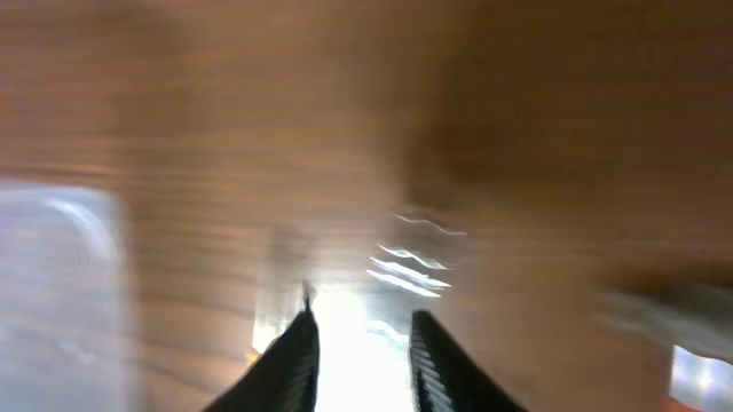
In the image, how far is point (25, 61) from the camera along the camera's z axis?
0.546 feet

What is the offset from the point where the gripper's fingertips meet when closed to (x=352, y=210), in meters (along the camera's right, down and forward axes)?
(-0.004, -0.033, 0.054)

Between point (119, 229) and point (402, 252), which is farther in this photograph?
point (119, 229)

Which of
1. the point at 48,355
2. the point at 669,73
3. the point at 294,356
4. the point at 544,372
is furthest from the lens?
the point at 48,355

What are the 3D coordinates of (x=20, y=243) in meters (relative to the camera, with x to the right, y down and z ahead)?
(-0.173, 0.019, 0.185)

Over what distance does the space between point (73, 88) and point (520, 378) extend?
0.227 m

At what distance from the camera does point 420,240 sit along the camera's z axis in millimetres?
146

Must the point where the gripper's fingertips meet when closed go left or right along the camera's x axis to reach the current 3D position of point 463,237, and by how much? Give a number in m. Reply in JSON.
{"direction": "right", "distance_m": 0.038}

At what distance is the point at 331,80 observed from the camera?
0.142 meters

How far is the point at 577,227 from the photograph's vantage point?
0.438 ft

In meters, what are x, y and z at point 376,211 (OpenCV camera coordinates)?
(0.005, 0.003, 0.147)

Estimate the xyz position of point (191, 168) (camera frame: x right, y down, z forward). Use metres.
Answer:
(-0.074, -0.015, 0.160)

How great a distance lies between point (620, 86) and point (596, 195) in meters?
0.037

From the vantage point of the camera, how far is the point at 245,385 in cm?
5.9

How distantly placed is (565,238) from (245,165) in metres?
0.127

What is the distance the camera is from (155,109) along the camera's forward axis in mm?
158

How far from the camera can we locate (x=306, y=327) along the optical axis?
0.081 m

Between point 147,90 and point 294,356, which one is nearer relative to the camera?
point 294,356

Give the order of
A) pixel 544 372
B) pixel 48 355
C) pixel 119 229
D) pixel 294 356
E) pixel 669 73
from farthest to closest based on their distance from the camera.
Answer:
pixel 48 355 > pixel 119 229 > pixel 544 372 > pixel 669 73 > pixel 294 356

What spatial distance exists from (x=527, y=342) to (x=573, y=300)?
24mm

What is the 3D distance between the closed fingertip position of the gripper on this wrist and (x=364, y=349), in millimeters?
69

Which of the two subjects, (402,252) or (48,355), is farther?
(48,355)

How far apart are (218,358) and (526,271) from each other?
142mm

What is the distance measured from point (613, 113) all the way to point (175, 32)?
168mm

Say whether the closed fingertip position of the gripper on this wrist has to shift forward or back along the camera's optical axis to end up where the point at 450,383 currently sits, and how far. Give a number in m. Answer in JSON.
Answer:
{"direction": "back", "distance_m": 0.036}

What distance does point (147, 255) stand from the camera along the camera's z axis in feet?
0.563

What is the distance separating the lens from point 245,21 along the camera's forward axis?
5.67 inches
